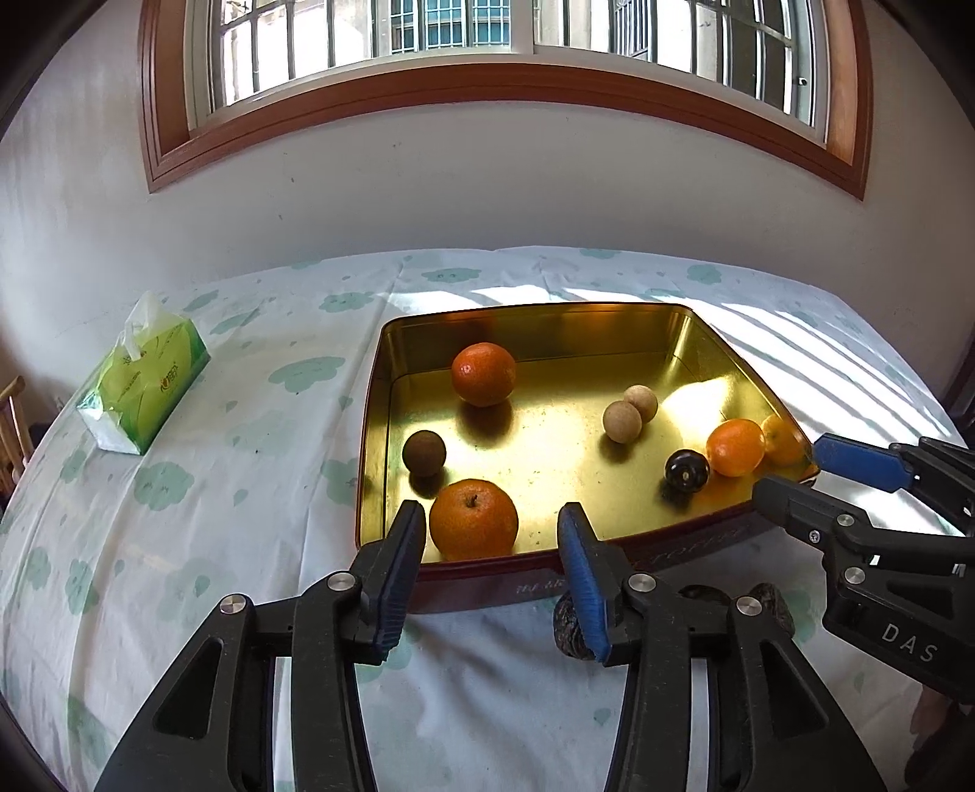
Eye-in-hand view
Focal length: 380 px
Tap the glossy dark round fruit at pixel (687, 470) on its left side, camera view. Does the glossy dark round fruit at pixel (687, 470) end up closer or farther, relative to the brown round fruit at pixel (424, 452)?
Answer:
farther
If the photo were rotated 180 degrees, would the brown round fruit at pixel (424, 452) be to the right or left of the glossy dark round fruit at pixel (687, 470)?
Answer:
right
